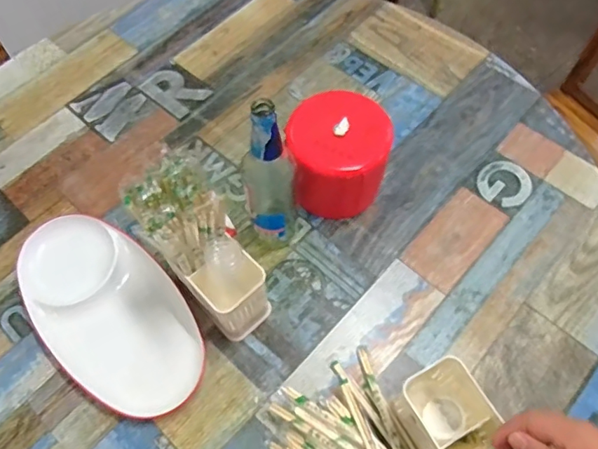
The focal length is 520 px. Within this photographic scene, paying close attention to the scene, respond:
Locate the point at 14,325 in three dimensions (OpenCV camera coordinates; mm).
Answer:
(-405, 144, 723)

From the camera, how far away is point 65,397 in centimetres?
68.2

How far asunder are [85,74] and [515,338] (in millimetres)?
843

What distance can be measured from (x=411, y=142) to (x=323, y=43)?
0.875 feet

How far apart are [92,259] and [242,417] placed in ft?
1.017

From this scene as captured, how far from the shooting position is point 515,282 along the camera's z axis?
75.5 centimetres

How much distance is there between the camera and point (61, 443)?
65.0cm

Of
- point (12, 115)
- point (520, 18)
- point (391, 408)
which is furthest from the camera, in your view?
point (520, 18)

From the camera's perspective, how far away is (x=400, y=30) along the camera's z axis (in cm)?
98.9

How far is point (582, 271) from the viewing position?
0.759 metres

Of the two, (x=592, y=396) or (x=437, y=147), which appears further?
(x=437, y=147)

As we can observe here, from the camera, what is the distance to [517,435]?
470 mm

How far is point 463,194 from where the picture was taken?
0.820m

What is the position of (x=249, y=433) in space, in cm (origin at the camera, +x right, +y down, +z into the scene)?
(-6.3, 26.7, 65.6)

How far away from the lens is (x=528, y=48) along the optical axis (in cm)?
185.4

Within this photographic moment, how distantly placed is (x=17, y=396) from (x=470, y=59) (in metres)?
0.911

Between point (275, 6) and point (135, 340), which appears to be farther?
point (275, 6)

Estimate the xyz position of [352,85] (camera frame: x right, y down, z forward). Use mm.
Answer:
(94, -247, 918)

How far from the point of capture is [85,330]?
69.5 cm

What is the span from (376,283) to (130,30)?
26.85 inches

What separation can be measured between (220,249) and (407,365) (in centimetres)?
29.9

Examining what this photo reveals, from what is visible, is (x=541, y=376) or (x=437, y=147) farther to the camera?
(x=437, y=147)

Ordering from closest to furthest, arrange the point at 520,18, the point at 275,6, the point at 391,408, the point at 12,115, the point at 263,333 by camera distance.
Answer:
1. the point at 391,408
2. the point at 263,333
3. the point at 12,115
4. the point at 275,6
5. the point at 520,18
